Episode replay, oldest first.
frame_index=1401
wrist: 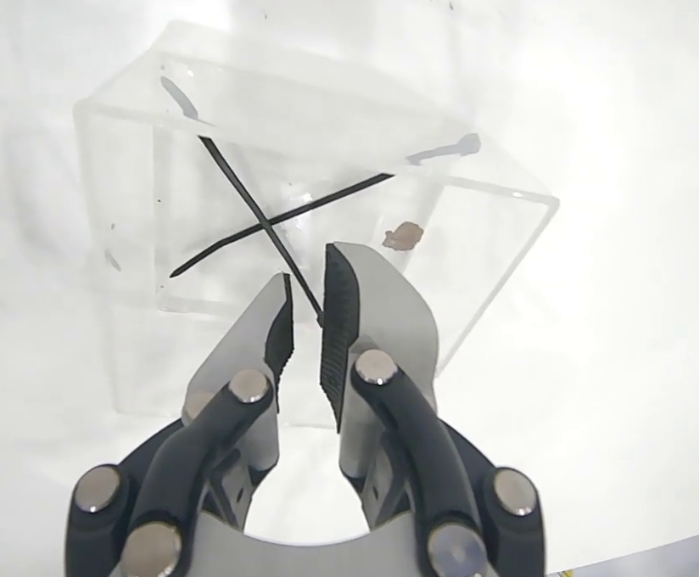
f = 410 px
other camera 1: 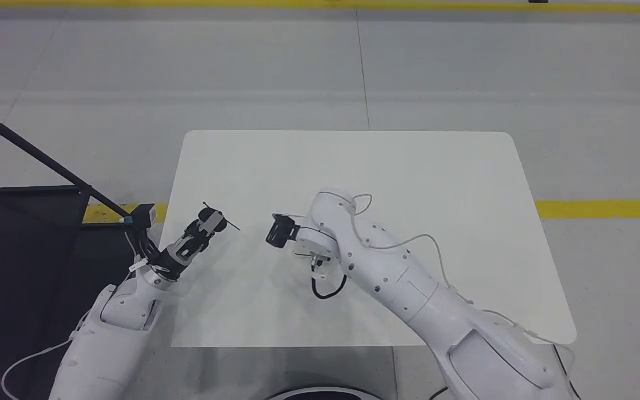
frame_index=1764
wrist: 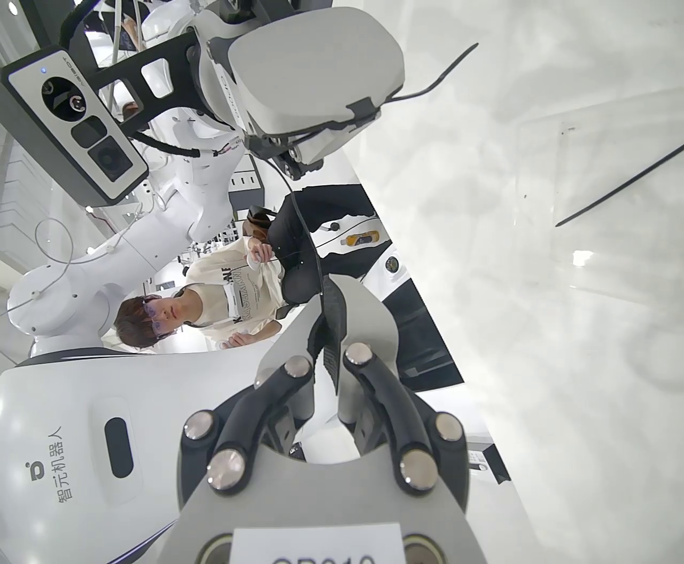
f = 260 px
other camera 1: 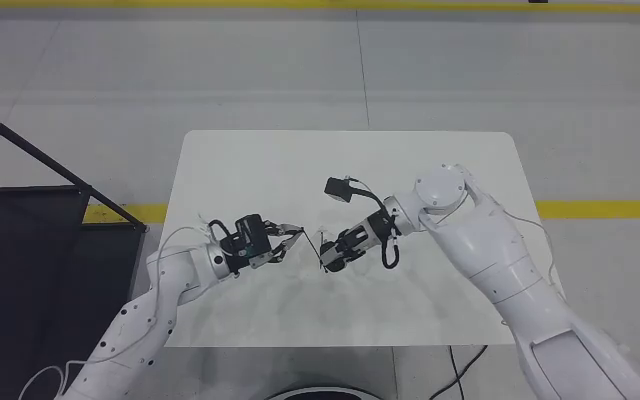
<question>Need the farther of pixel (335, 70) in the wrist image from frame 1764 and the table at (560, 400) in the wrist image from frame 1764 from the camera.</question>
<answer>table at (560, 400) in the wrist image from frame 1764</answer>
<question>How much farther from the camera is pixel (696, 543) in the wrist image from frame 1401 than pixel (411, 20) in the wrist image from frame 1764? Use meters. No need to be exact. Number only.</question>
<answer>2.81</answer>
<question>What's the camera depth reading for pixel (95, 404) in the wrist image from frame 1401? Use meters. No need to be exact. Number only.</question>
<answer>0.19</answer>
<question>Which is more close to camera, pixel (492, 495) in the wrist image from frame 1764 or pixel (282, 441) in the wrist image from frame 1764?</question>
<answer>pixel (282, 441) in the wrist image from frame 1764</answer>
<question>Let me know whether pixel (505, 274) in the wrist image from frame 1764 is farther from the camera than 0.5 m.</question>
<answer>no</answer>
